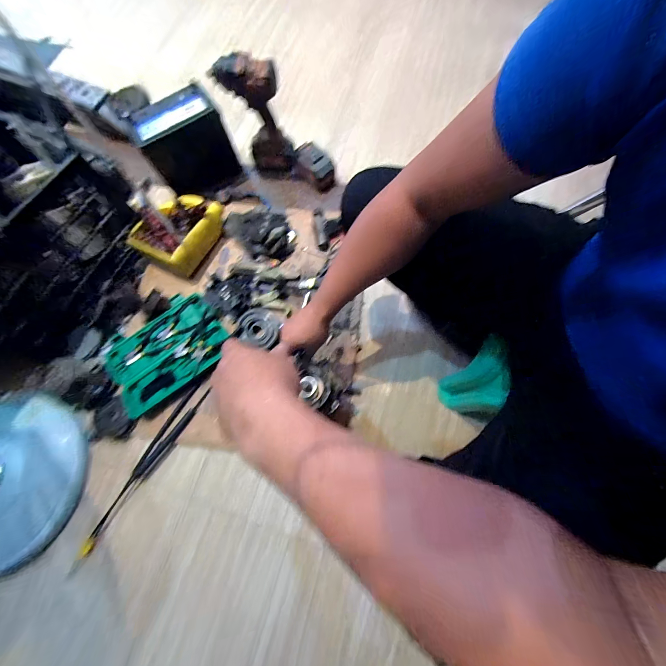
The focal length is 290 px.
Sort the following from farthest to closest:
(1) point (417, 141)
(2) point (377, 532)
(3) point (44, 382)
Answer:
(1) point (417, 141) → (3) point (44, 382) → (2) point (377, 532)

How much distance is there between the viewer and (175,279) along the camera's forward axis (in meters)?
0.808

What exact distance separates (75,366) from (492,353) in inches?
38.66

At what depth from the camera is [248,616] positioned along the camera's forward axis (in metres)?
0.640

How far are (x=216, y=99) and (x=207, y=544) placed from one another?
1093mm

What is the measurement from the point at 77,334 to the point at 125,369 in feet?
0.560

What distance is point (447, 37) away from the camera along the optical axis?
1089 millimetres

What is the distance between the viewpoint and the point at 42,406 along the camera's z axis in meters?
0.733

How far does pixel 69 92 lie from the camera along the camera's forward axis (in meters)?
0.894

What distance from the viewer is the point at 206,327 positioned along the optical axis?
2.492ft

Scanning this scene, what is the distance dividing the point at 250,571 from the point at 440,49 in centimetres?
177.9

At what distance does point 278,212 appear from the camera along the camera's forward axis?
2.855ft

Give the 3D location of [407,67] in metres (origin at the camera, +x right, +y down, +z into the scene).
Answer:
(0.280, -0.996, 1.097)

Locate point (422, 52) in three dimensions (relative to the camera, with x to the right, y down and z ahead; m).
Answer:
(0.333, -1.040, 1.083)

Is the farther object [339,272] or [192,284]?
[192,284]

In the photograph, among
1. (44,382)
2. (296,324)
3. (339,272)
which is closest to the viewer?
(339,272)

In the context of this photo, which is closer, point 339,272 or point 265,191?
point 339,272

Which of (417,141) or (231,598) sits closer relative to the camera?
(231,598)

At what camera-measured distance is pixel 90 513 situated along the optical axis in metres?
0.670

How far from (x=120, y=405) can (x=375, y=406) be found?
63.2 cm

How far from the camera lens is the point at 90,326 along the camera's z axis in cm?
77.7

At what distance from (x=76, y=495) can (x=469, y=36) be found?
1.930 m

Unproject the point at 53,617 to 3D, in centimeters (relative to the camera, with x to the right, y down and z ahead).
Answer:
(-60.6, 61.7, 63.2)
